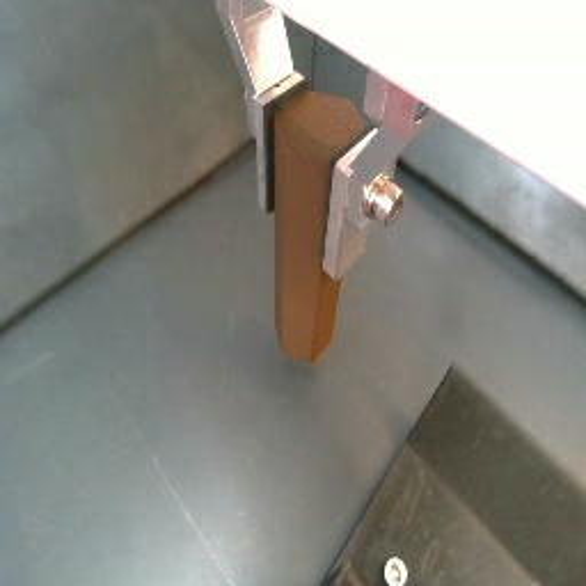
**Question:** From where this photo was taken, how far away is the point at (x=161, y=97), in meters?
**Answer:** 0.26 meters

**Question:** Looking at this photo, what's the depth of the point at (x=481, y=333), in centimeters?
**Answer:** 24 centimeters

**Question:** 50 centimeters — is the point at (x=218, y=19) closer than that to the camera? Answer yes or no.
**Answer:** yes

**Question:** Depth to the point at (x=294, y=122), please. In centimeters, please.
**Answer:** 13 centimeters

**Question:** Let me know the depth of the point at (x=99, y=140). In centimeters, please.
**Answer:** 24 centimeters

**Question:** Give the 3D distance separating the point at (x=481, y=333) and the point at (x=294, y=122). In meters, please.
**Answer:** 0.18 meters

